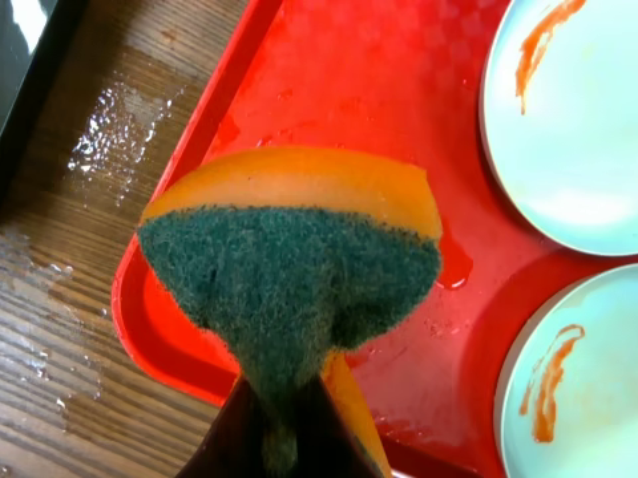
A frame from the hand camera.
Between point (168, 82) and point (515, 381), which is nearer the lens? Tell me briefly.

Between point (515, 381) and point (168, 82), the one that comes first in depth is point (168, 82).

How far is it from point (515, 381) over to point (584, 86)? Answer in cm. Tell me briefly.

The 3D distance between point (515, 381) and point (584, 86) comes to 18 cm.

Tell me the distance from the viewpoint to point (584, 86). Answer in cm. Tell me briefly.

In this image, the depth of point (584, 86) is roughly 27 cm.

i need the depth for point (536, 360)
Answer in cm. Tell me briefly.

In camera coordinates, point (536, 360) has a depth of 28 cm.

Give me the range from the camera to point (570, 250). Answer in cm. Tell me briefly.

Seen from the camera, point (570, 250) lies at a depth of 29 cm.

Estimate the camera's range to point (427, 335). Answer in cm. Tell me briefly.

In this image, the depth of point (427, 335) is roughly 27 cm.

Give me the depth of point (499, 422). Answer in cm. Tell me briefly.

The range from the camera to point (499, 422) is 28 cm.

